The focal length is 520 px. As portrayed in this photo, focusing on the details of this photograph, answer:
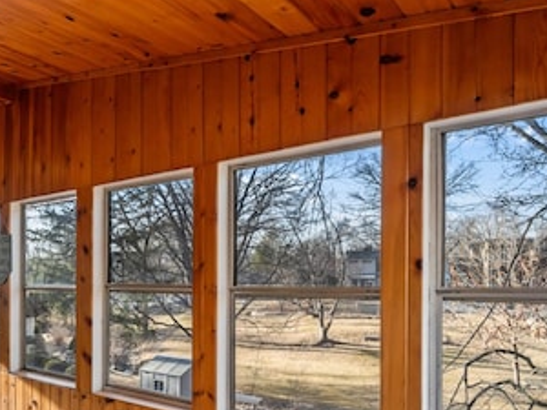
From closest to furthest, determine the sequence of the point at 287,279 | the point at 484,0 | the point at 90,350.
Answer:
the point at 484,0, the point at 287,279, the point at 90,350

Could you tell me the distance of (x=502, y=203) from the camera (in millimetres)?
2344

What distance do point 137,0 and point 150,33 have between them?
373 millimetres

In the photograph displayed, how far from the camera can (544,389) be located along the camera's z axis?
221 cm

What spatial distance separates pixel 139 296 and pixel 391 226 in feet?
5.41

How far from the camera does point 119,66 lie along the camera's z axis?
3235mm

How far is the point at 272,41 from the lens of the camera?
2740 millimetres

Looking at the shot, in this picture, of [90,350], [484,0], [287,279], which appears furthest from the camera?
[90,350]

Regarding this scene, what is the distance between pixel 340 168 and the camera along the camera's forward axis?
106 inches

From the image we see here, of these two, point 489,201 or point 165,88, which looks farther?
point 165,88

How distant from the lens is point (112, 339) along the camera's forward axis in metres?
3.32

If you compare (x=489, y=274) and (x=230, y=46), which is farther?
(x=230, y=46)

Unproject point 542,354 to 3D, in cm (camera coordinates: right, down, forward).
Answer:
(99, 59, 222)

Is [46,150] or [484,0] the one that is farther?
[46,150]

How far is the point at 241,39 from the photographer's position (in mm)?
2739

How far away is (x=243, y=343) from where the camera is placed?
2.81 m

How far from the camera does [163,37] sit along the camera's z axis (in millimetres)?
2756

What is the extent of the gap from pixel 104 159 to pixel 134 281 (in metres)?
0.84

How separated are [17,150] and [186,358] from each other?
220 centimetres

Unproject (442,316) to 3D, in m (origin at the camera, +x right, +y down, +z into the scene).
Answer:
(0.68, 0.48, 2.38)

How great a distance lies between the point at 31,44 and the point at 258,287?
1.92 meters

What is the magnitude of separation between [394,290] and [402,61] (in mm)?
990

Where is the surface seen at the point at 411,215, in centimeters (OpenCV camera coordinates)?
(55, 6, 238)
